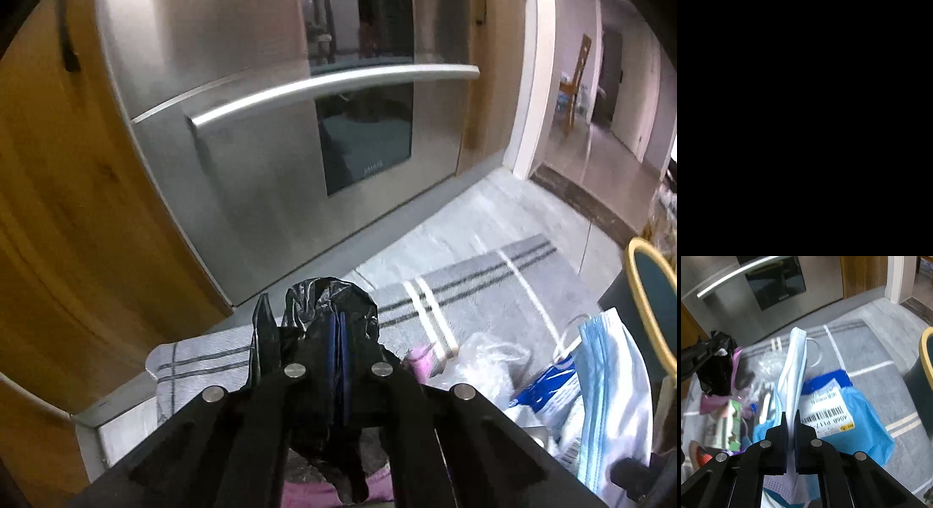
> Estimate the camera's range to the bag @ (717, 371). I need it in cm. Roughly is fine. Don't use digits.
twenty-three centimetres
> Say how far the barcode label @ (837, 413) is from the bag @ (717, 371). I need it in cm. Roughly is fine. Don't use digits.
twenty-two centimetres
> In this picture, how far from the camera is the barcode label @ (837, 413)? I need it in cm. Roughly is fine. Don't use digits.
eighteen centimetres
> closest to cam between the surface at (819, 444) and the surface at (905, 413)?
the surface at (819, 444)
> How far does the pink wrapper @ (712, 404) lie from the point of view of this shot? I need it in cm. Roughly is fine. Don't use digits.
twenty-two centimetres
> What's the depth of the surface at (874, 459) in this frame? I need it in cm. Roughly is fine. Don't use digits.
fifteen centimetres
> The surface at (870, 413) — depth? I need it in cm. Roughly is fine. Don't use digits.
seventeen centimetres
